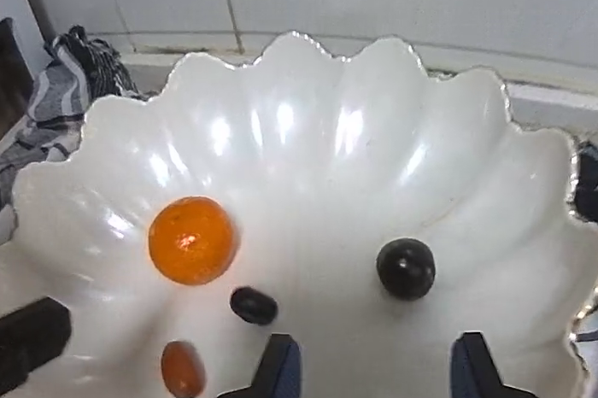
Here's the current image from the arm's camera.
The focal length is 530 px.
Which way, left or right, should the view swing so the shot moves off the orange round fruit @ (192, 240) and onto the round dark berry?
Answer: right
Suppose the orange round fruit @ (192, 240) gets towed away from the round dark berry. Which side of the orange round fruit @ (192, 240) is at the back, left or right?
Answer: right
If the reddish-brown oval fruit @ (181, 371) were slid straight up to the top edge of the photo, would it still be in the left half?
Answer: yes
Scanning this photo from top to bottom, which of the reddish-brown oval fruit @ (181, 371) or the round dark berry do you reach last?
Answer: the reddish-brown oval fruit
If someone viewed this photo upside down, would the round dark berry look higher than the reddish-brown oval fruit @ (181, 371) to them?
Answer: no
